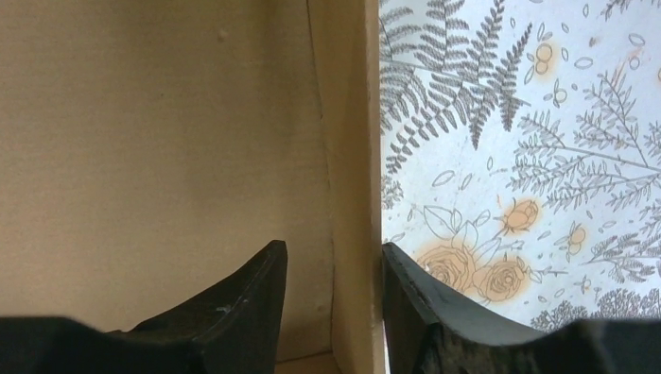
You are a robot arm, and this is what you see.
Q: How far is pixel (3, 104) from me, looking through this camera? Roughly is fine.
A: around 15 cm
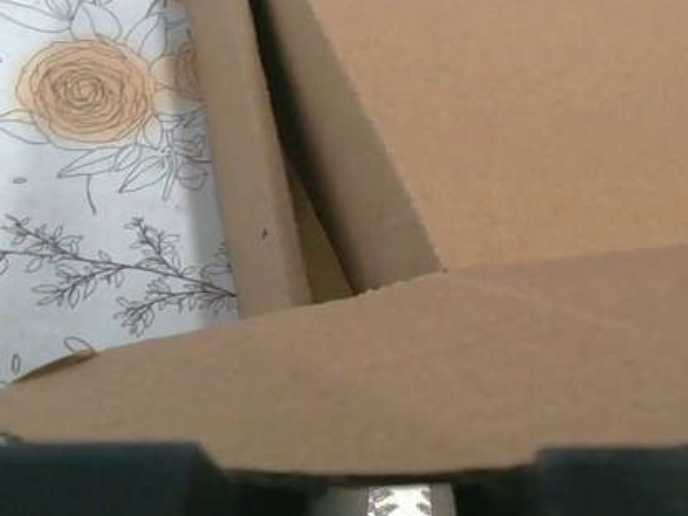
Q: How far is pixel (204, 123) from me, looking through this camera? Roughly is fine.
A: around 23 cm
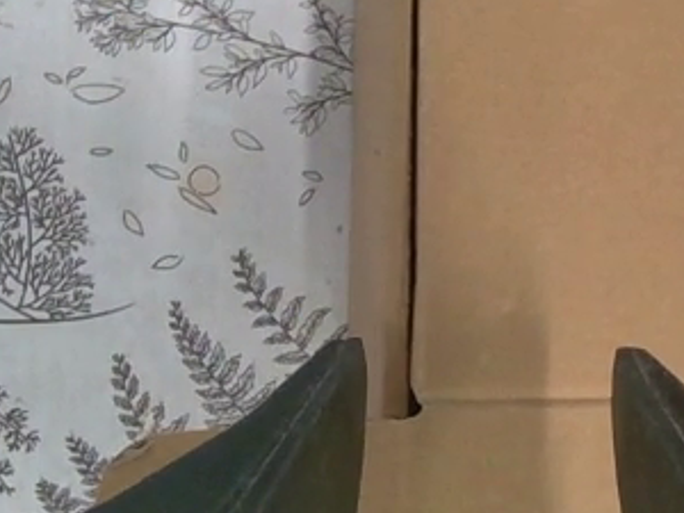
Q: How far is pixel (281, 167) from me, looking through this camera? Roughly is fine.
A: around 25 cm
